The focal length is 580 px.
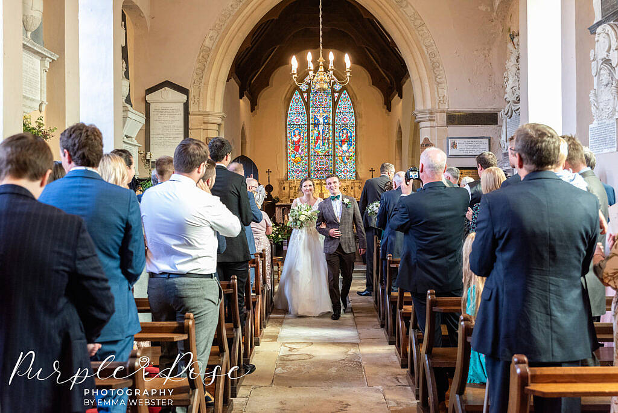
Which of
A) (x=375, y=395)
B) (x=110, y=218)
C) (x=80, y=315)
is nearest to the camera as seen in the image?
(x=80, y=315)

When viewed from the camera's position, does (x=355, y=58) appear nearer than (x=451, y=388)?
No

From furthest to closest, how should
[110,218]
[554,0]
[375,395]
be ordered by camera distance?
[554,0] → [375,395] → [110,218]

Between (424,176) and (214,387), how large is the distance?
1.67 m

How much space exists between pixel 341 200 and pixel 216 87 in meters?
4.79

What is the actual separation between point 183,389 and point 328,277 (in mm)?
3728

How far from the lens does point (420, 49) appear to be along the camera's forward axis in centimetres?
973

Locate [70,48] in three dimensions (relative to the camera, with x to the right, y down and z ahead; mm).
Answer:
(-2492, -1658, 6117)

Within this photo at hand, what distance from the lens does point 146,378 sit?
2.59m

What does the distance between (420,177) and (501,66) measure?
6.99m

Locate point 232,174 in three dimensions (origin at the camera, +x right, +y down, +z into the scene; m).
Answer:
(-0.50, -0.21, 3.83)

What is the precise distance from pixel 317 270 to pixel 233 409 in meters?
2.68

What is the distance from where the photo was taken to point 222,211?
2717 millimetres

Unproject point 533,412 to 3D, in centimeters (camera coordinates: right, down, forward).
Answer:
(83, 76, 216)

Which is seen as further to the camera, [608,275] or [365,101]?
[365,101]

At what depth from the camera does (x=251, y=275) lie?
5086mm

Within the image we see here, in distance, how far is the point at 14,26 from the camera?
167 inches

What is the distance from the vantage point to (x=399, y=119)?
16.2m

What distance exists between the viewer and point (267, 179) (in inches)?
729

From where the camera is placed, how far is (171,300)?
263 centimetres

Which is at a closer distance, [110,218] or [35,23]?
[110,218]

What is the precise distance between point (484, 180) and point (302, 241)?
3.26m

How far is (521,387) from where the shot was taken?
156 centimetres
